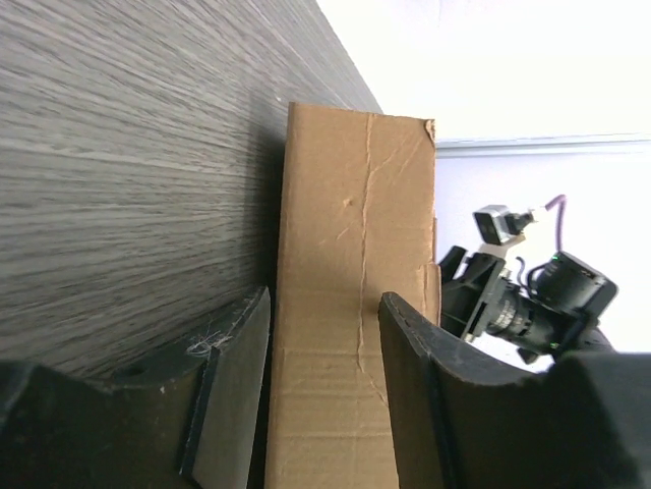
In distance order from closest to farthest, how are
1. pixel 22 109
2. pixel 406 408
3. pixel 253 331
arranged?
pixel 22 109 < pixel 406 408 < pixel 253 331

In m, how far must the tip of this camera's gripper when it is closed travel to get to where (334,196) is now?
0.04

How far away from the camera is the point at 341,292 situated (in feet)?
0.52

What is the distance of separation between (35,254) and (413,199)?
13.1 centimetres

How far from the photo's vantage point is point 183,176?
118 millimetres

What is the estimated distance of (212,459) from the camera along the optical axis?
3.08 inches

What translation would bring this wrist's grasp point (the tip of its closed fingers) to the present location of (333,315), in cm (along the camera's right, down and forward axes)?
(0.5, 1.0, 0.8)

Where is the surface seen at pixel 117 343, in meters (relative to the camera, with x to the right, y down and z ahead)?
(-0.050, 0.023, 0.095)

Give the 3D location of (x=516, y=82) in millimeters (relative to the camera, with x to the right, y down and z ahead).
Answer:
(224, -194, 466)

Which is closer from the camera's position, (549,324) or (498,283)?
(498,283)

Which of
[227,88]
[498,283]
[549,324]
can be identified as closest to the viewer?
[227,88]

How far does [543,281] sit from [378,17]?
329mm

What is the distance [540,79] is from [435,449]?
50.7 centimetres

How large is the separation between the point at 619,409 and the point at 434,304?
136mm

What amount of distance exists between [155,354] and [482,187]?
85.7cm

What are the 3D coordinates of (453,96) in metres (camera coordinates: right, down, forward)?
(0.167, -0.197, 0.522)

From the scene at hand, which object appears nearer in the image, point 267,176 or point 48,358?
point 48,358

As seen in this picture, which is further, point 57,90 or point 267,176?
point 267,176

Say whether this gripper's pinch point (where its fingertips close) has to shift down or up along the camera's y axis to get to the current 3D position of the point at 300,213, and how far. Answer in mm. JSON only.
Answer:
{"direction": "up", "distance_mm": 30}

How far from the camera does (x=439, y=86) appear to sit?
47.7 cm

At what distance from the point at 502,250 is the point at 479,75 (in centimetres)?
19.6

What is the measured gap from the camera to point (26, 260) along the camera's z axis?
0.07m

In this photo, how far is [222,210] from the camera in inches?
5.46

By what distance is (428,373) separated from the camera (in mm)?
77

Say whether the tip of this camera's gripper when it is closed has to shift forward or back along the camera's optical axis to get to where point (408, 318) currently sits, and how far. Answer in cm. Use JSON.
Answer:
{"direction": "back", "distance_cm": 3.8}

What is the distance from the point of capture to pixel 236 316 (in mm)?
112

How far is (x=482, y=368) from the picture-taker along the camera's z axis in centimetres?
7.5
